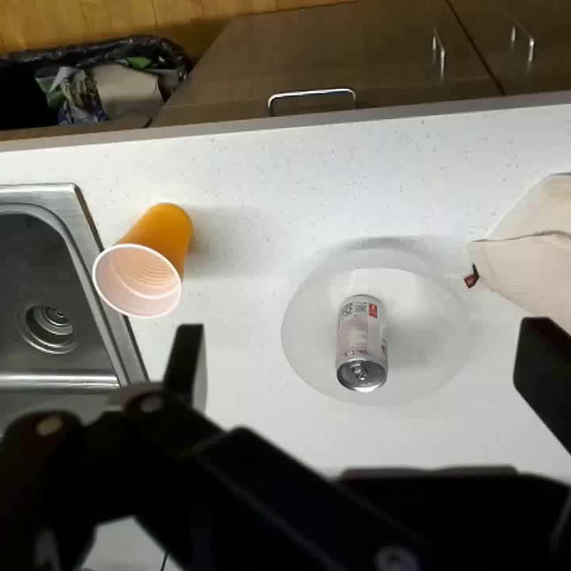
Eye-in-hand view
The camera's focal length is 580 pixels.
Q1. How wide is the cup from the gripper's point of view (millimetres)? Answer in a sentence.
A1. The breadth of the cup is about 78 mm.

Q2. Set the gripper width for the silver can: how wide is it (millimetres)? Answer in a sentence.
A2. The physical width of the silver can comes out to 53 mm.

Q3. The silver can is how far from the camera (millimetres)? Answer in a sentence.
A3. The distance from the camera to the silver can is 618 mm.

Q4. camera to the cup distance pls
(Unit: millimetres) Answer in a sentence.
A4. Relative to the camera, the cup sits at a depth of 622 mm.

